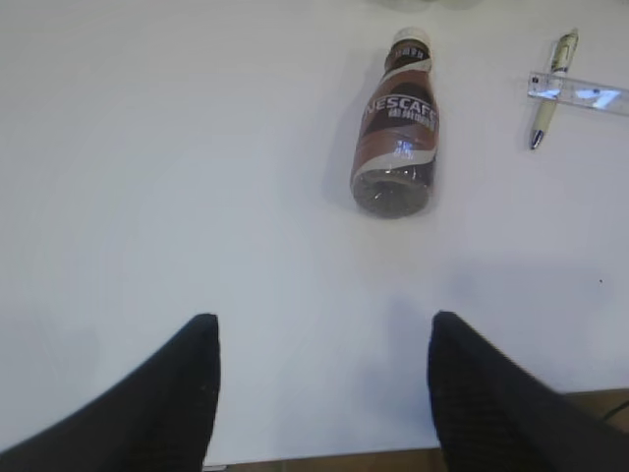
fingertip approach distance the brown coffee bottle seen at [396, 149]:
0.21 metres.
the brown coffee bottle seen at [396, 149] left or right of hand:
Right.
